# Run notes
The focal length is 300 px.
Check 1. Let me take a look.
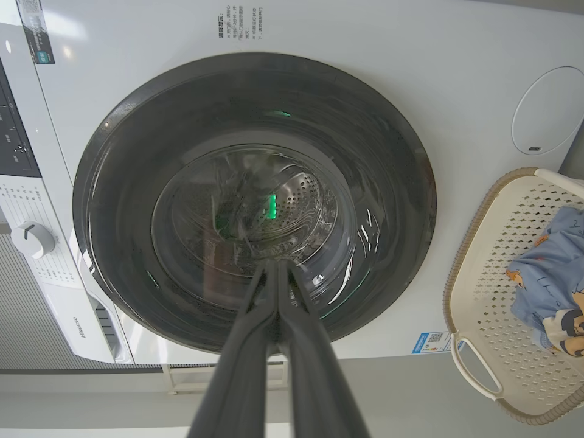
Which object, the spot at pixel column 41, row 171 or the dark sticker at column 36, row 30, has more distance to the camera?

the spot at pixel column 41, row 171

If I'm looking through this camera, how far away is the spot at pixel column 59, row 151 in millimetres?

around 327 mm

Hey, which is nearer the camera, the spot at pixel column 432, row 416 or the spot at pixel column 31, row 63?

the spot at pixel column 31, row 63

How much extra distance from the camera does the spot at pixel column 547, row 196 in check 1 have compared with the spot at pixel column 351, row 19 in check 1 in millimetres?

around 108 mm

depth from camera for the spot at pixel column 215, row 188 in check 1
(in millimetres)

around 411 mm

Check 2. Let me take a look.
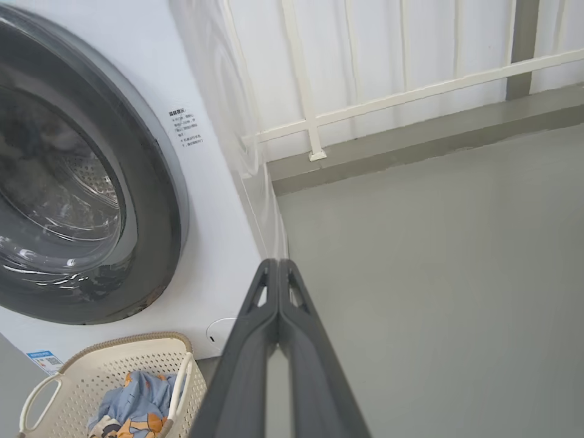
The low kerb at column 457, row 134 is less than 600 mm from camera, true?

nope

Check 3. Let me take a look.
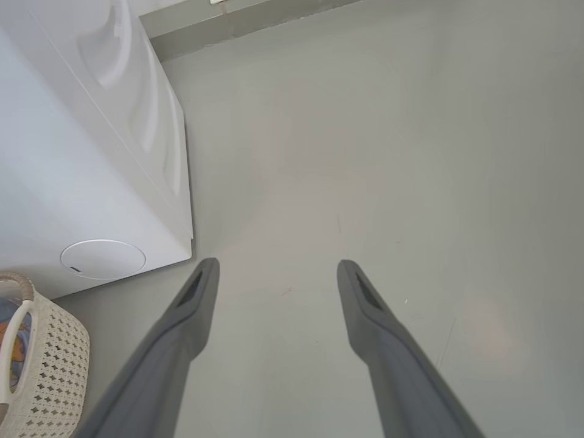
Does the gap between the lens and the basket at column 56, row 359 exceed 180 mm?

yep

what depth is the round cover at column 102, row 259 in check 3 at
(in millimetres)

around 378 mm

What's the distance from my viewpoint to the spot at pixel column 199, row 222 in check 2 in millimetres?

around 427 mm

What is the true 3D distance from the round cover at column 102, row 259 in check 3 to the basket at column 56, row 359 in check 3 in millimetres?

around 125 mm

